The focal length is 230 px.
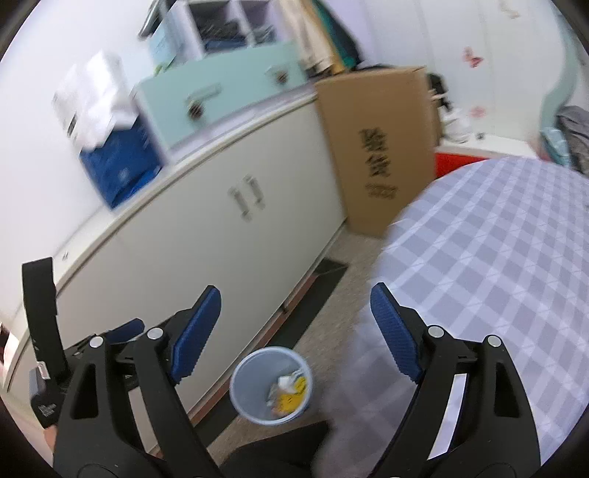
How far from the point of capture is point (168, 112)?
0.54 metres

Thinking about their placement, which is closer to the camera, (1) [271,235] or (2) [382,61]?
(1) [271,235]

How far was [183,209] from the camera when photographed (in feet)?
1.81

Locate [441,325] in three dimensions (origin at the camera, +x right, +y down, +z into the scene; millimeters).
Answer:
(109, 75, 132)

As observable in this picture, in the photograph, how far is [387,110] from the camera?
0.71m

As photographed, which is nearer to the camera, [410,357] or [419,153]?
[410,357]

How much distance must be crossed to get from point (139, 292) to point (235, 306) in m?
0.35

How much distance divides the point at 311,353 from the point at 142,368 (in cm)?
88.7

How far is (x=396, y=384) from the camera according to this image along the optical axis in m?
0.11

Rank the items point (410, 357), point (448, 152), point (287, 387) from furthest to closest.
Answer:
point (448, 152) → point (287, 387) → point (410, 357)

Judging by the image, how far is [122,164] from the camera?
1.644ft

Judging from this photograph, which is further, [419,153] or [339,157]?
[339,157]

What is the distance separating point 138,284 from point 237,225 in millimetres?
358

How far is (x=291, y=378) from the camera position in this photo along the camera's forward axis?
678mm

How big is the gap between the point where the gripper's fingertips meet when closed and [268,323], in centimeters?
87.9

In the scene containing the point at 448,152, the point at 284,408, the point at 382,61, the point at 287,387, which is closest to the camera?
the point at 284,408

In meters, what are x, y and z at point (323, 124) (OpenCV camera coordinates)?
(0.125, -0.459, 0.945)

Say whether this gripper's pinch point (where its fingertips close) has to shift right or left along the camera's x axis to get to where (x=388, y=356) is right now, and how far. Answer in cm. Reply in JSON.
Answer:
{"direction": "right", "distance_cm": 6.4}

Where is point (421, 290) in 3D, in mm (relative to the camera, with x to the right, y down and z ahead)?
(104, 53, 162)

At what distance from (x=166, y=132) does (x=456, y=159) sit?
1.30 meters

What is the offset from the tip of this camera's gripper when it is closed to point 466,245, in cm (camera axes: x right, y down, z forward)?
(16.6, -1.8, 4.6)

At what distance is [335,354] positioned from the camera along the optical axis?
2.520 feet

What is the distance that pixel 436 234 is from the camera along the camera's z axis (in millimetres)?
200

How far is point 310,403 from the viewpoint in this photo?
2.051 ft

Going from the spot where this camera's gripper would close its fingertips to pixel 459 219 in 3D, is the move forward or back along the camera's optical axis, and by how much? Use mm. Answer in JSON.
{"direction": "forward", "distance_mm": 73}

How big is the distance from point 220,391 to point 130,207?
80.1 cm

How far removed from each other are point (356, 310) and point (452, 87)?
4.529ft
